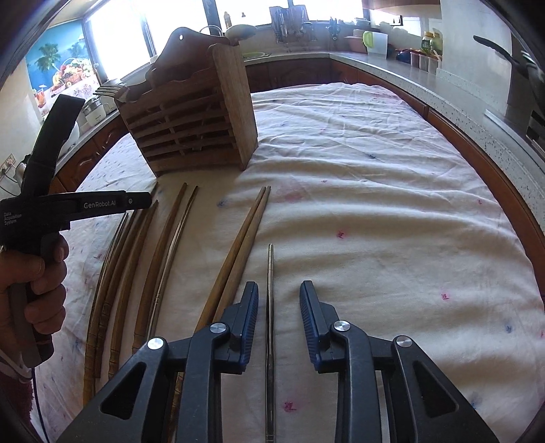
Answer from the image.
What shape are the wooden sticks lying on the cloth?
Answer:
Long, thin and straight
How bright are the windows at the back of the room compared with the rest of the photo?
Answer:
The windows are very bright and look washed out compared with the rest of the photo.
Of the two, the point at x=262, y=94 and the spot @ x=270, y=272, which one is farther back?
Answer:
The point at x=262, y=94
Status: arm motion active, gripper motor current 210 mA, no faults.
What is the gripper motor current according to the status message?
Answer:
The gripper motor current is 210 mA.
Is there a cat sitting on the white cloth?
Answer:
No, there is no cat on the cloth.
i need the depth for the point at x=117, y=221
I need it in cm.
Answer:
20.5 cm
